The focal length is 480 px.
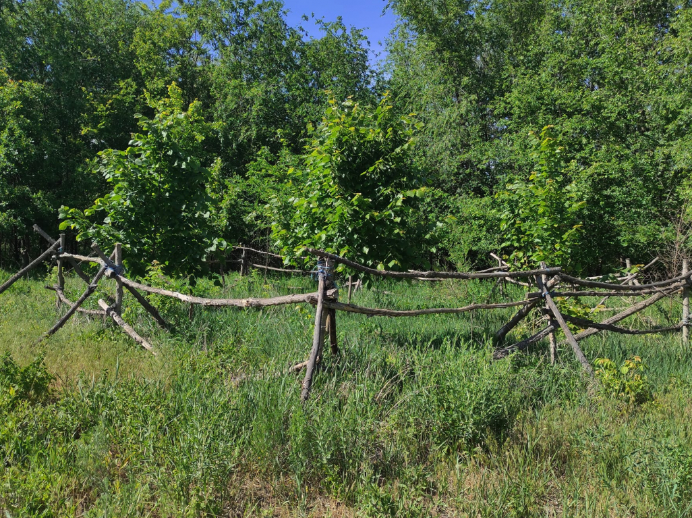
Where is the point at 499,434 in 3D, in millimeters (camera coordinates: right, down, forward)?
(1204, 1376, 3784)

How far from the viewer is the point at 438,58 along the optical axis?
18.3 metres

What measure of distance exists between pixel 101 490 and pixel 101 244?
524 centimetres

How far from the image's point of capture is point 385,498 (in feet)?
9.29

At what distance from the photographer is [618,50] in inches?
556

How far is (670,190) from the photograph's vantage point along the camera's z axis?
46.2 ft

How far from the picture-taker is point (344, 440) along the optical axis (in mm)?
3366

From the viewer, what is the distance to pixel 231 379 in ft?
14.5

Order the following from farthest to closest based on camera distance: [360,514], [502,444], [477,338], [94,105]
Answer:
1. [94,105]
2. [477,338]
3. [502,444]
4. [360,514]

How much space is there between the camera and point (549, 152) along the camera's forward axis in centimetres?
823

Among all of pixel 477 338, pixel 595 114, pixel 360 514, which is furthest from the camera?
pixel 595 114

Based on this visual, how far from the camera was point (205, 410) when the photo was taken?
11.8 ft

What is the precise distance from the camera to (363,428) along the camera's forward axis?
3.44 meters

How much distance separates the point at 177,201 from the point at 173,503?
17.9 feet

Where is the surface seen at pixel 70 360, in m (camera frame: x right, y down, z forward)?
(-2.79, 1.02, 4.88)

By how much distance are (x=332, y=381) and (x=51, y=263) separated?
12961mm

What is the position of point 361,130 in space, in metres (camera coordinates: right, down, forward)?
(0.21, -1.69, 6.28)

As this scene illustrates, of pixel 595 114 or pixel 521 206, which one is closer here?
pixel 521 206

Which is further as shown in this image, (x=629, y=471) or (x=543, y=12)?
(x=543, y=12)

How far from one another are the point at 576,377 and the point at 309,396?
8.76 ft

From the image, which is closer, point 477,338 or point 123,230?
point 477,338

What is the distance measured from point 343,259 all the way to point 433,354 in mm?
1498

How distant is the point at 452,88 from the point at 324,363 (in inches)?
630
